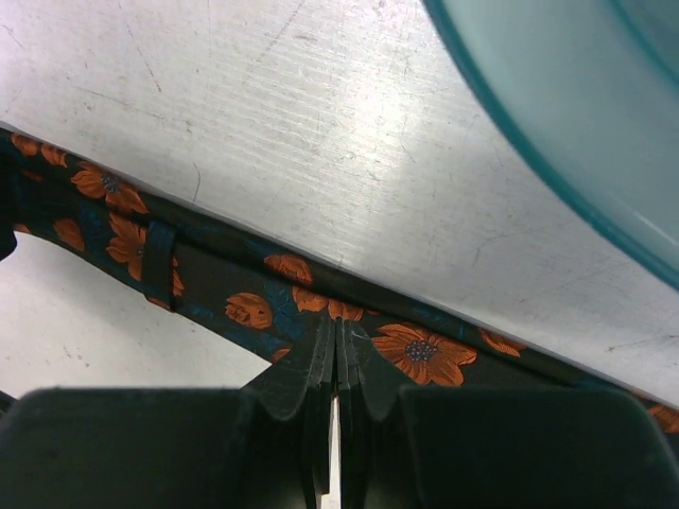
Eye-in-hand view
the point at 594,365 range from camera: 15 centimetres.
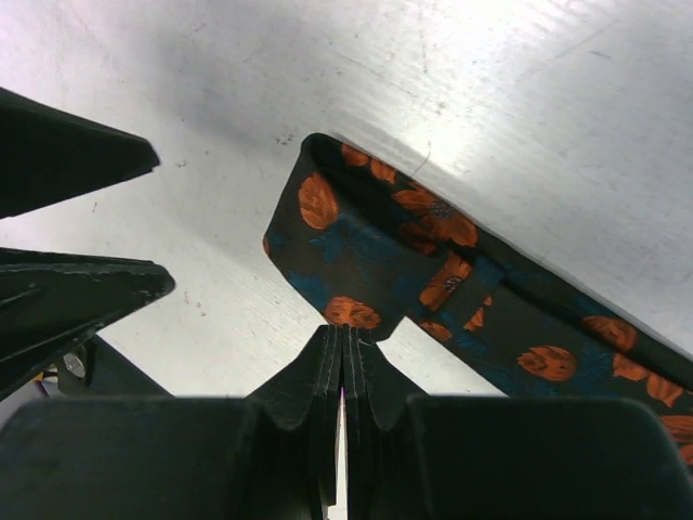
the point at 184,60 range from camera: 23 centimetres.
